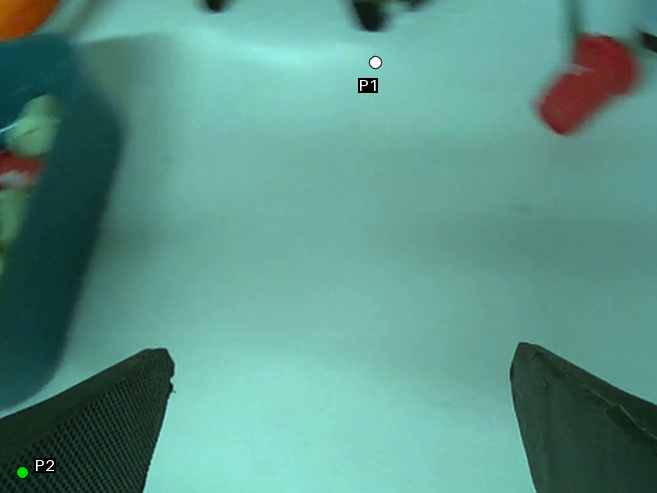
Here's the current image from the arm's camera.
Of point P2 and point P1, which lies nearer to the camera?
Point P2

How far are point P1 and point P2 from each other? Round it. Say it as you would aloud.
Thirty-four centimetres

